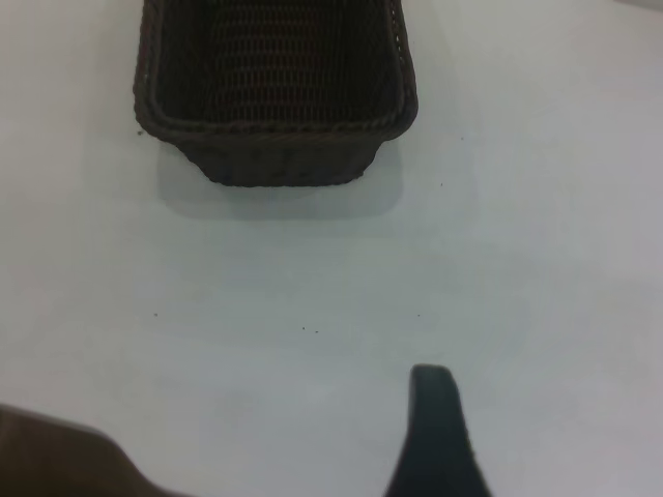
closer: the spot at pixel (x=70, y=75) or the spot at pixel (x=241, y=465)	the spot at pixel (x=241, y=465)
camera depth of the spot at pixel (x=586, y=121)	590 mm
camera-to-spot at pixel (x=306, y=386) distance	437 mm
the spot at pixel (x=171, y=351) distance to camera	441 mm
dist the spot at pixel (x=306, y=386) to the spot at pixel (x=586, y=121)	367 mm
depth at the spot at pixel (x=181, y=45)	491 mm
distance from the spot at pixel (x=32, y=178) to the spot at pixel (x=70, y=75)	114 mm
